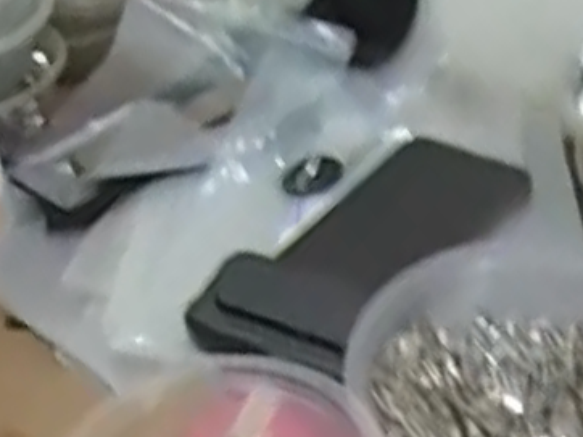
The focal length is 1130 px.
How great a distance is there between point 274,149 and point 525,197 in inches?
5.57

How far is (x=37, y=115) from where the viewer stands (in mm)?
634

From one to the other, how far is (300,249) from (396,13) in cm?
19.0

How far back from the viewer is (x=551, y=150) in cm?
58.9

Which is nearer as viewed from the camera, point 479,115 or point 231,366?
point 231,366

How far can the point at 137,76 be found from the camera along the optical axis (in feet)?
2.135

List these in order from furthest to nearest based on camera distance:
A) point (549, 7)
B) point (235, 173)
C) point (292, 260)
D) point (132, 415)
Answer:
point (549, 7) > point (235, 173) > point (292, 260) > point (132, 415)

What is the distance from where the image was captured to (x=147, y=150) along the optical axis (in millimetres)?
610

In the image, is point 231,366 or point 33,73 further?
point 33,73

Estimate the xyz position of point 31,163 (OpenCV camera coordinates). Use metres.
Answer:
(-0.146, -0.031, 0.637)

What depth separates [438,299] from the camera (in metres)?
0.452

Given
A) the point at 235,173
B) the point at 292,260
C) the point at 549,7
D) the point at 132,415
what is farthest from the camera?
the point at 549,7

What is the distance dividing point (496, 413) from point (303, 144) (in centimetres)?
24.4

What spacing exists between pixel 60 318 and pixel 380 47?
0.823 feet

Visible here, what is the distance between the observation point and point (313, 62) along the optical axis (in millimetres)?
651

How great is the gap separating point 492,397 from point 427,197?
0.521 ft

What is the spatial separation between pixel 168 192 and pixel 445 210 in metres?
0.147

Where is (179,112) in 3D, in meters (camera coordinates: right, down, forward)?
(-0.063, -0.060, 0.635)

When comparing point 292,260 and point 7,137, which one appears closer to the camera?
point 292,260

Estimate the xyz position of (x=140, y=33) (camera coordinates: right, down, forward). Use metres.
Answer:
(-0.088, -0.108, 0.653)

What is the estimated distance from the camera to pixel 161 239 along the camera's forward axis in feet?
1.887

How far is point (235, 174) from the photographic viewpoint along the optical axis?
60.8 cm

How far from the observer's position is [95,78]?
63.6 cm
